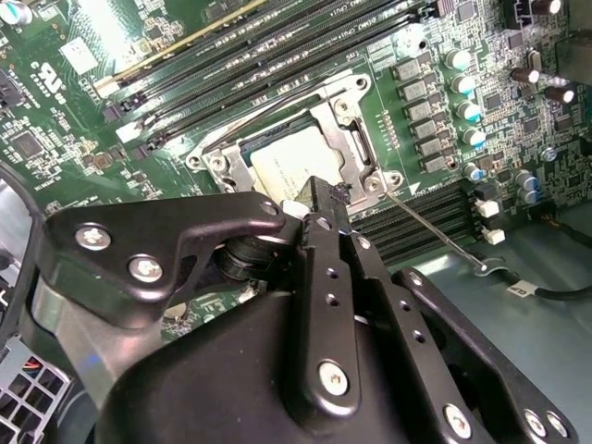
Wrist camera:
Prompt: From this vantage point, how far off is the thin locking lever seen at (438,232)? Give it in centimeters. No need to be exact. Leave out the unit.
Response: 21

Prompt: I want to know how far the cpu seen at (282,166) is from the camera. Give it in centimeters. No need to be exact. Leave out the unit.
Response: 19

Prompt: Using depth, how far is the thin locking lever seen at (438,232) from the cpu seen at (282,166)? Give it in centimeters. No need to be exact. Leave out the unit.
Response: 10

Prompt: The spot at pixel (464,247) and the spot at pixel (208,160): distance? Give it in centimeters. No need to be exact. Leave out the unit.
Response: 16

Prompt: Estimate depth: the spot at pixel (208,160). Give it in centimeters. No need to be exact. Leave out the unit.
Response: 19

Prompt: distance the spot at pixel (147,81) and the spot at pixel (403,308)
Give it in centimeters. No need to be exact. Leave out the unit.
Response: 15

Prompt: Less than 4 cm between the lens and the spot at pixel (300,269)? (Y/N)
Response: N

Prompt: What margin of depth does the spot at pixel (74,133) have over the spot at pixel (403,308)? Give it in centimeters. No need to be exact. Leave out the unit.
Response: 9

